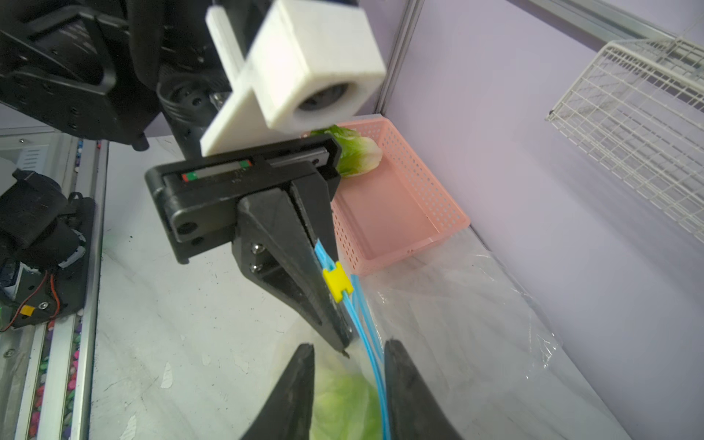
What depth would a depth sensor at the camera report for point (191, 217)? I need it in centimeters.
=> 10 cm
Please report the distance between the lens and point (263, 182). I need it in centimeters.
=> 12 cm
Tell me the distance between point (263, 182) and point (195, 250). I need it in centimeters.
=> 5 cm
